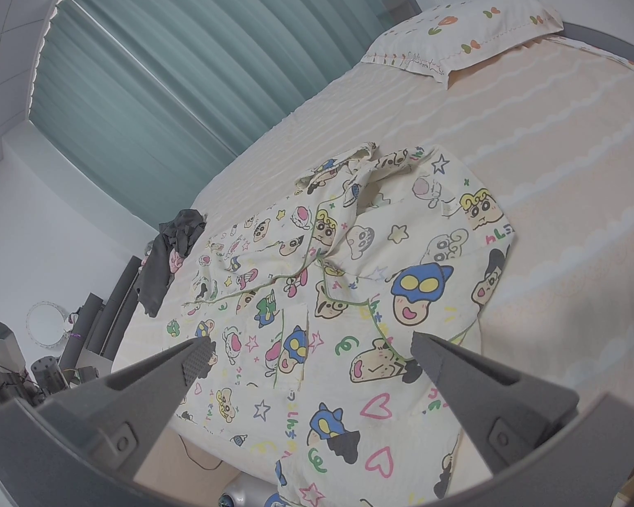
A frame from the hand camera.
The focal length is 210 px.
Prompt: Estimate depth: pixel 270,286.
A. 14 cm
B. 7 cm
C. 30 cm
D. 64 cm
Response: C

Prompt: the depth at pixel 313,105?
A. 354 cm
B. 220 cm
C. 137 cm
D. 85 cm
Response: D

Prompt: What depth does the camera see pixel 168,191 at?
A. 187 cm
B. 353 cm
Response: A

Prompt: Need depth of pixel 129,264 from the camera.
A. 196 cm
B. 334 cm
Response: A

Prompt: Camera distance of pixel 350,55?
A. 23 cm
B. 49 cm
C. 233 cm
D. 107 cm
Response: D

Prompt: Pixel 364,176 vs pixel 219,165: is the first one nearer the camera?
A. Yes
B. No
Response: A

